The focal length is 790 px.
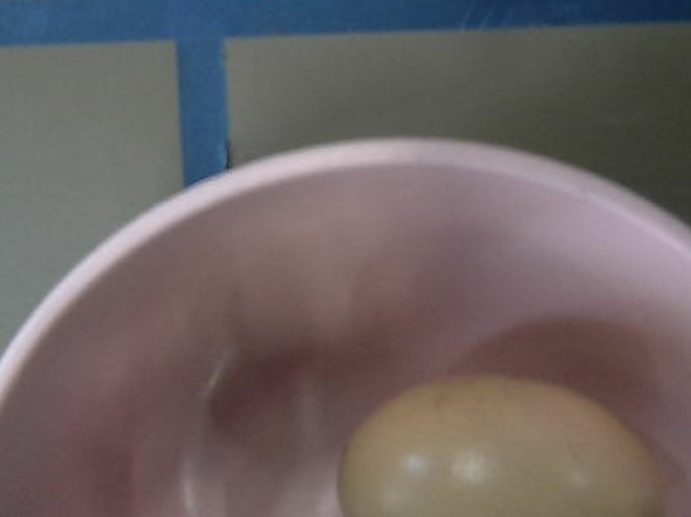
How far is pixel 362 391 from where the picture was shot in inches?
6.49

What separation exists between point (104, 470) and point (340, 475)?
0.043m

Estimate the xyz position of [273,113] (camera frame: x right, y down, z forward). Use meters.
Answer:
(-0.015, -0.030, 0.162)

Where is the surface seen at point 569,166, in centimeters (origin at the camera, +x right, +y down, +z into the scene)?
(4.6, -1.9, 16.0)

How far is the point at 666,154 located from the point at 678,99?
11 millimetres

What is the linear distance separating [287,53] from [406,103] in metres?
0.026

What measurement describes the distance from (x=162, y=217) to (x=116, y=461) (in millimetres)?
61

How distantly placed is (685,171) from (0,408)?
0.436ft

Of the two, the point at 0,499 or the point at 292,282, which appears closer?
the point at 0,499

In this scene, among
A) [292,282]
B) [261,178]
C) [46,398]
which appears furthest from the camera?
[292,282]

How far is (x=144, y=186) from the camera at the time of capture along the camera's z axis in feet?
0.542

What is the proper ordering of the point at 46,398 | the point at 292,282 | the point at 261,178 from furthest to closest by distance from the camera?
the point at 292,282 > the point at 46,398 > the point at 261,178

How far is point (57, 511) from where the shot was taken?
0.456 feet

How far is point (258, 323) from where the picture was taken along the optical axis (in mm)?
156

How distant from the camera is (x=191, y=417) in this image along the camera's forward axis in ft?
0.526

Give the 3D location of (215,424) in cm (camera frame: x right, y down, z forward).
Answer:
(-2.7, 3.4, 16.3)

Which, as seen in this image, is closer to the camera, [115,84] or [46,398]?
[46,398]

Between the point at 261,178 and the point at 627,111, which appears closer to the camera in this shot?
the point at 261,178

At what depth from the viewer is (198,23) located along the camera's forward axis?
6.34 inches

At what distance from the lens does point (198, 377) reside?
6.18 inches

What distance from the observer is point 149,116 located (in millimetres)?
164

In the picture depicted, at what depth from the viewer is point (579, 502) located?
13.1cm

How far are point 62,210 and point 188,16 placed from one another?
0.048m
